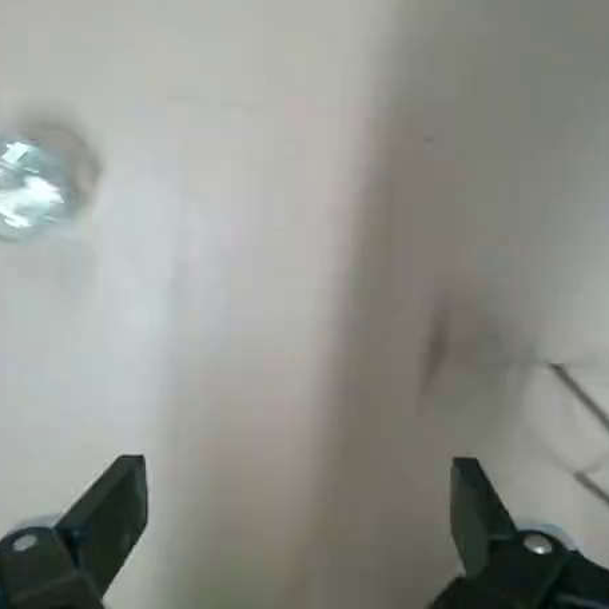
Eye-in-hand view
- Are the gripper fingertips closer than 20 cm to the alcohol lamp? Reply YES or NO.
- NO
